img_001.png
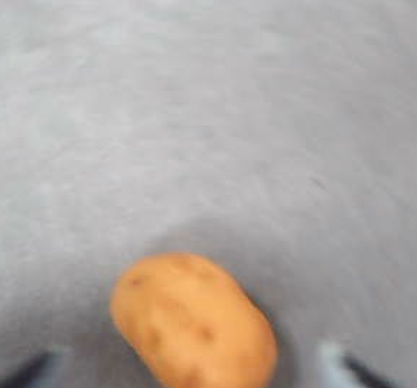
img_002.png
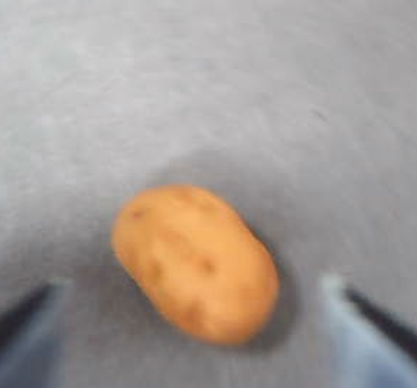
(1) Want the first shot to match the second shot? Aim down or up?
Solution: down
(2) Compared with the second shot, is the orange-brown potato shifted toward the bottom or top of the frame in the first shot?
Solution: bottom
